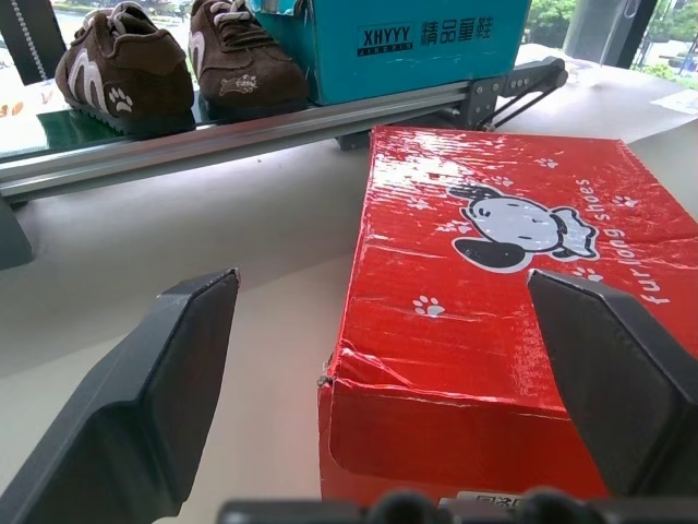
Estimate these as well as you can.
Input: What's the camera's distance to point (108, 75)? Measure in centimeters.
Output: 26.7 centimeters
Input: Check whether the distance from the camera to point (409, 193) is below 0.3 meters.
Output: yes
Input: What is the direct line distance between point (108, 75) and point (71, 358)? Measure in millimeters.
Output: 174 millimeters
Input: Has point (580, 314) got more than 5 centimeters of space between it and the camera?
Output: yes
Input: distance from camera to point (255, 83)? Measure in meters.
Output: 0.298 meters
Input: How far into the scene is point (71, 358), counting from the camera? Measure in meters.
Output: 0.226 meters
